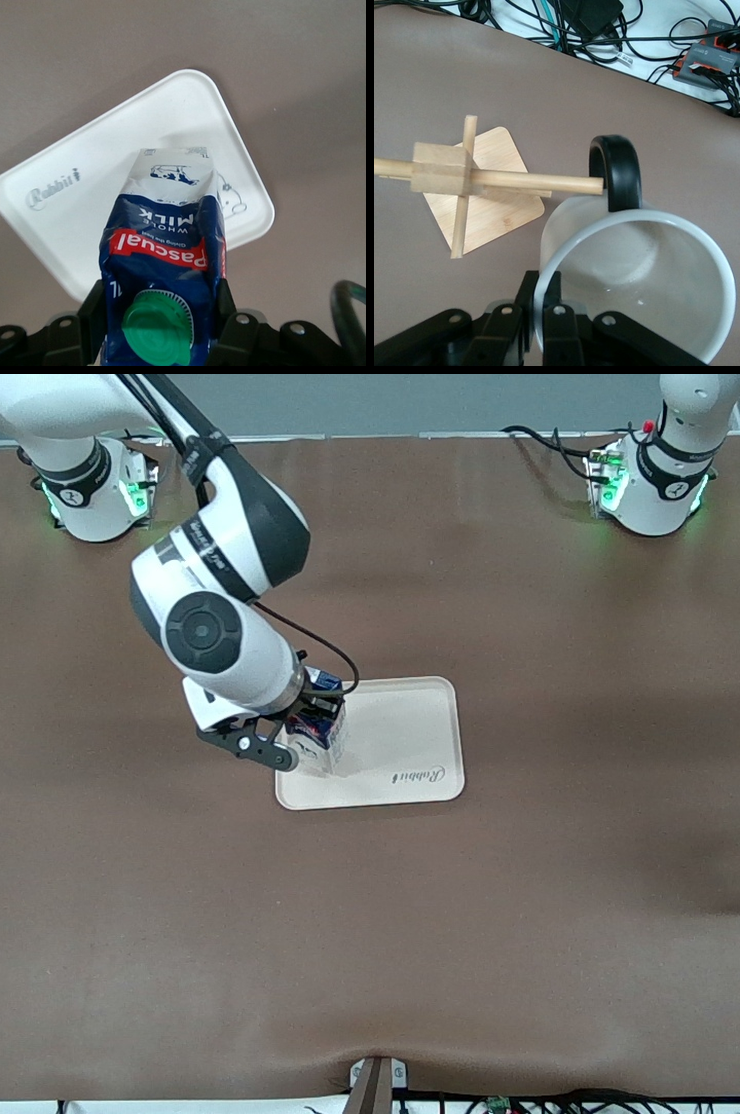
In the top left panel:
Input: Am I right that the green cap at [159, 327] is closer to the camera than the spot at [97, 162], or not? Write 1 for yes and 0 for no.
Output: 1
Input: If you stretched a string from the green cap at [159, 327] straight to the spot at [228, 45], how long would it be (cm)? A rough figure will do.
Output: 27 centimetres
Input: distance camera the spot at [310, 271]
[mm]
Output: 402 millimetres
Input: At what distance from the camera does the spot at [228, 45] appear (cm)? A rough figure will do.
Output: 30 centimetres
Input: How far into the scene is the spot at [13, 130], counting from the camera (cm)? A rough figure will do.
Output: 34 centimetres
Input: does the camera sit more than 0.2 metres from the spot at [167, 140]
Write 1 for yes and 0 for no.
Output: 1
